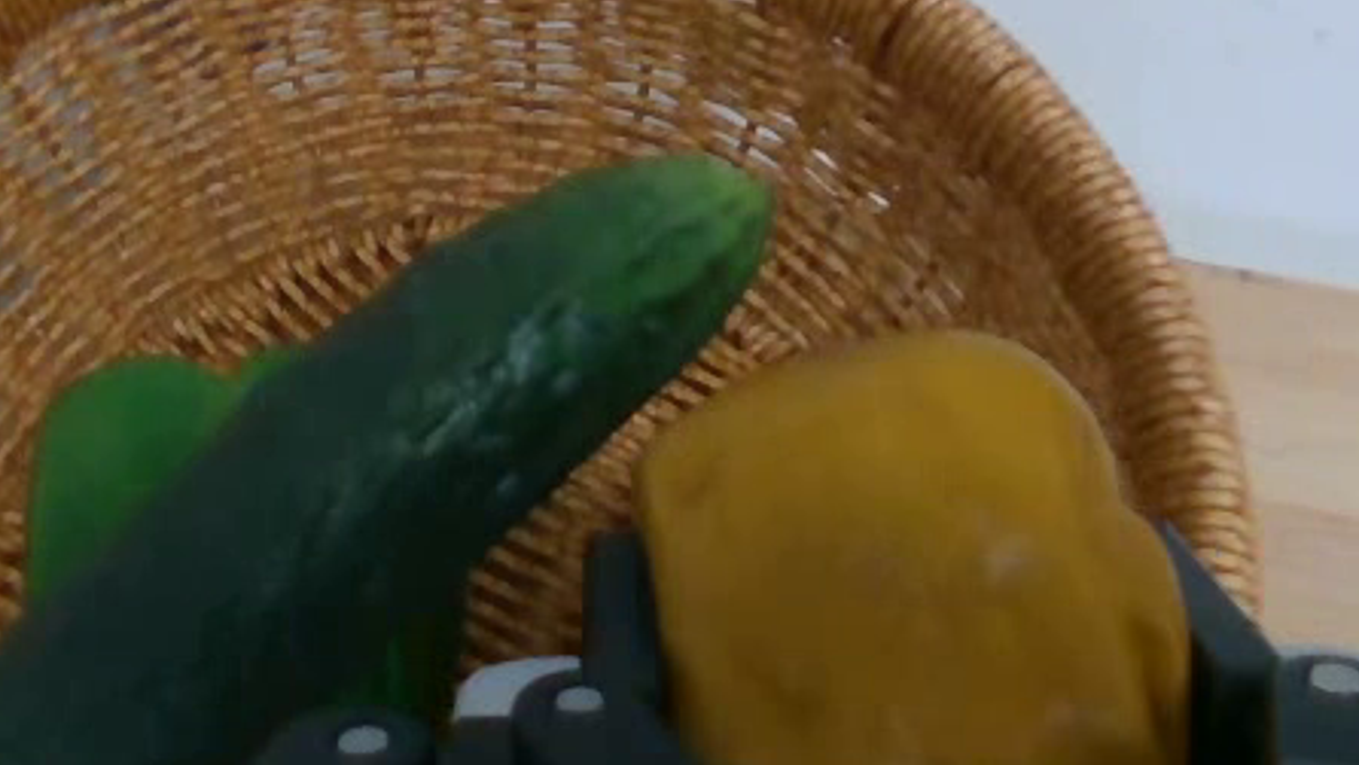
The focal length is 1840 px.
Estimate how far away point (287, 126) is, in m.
0.361
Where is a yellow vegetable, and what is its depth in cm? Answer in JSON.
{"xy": [903, 598], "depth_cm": 15.4}
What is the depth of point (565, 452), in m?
0.252
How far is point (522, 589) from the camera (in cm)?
33.4
